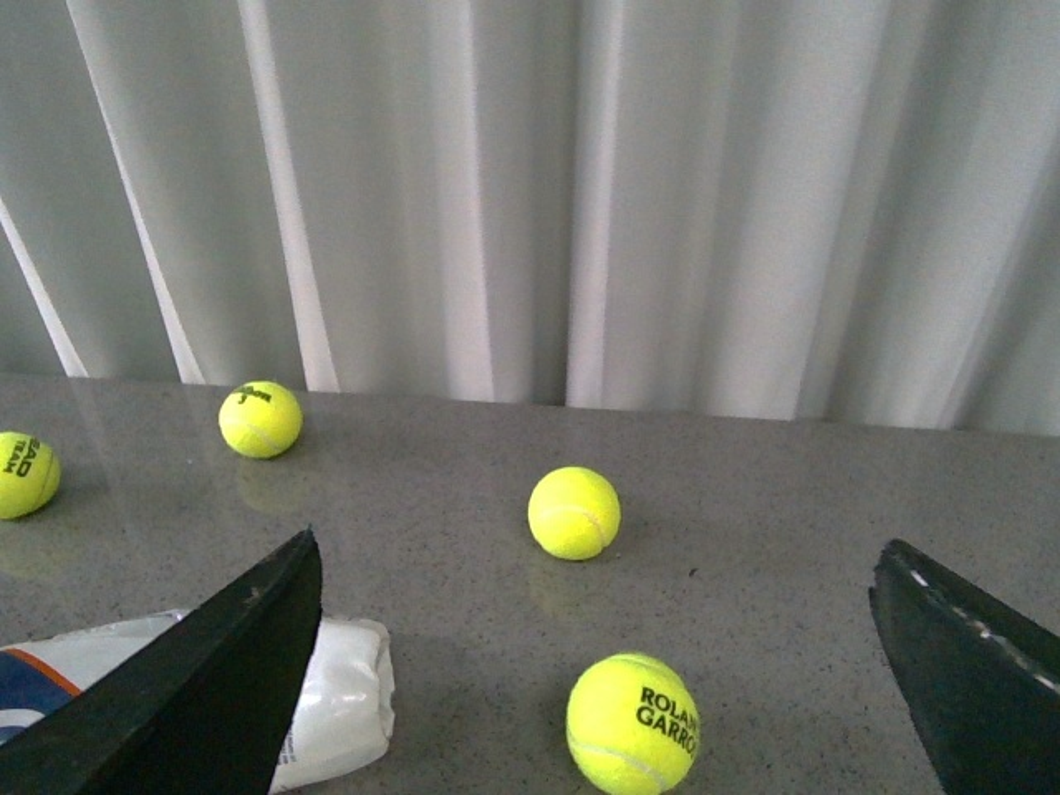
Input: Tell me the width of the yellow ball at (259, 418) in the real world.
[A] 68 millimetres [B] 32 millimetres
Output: A
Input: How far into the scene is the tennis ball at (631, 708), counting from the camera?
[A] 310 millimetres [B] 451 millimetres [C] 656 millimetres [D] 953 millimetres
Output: A
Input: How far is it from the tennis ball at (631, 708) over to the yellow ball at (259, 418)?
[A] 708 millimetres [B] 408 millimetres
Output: B
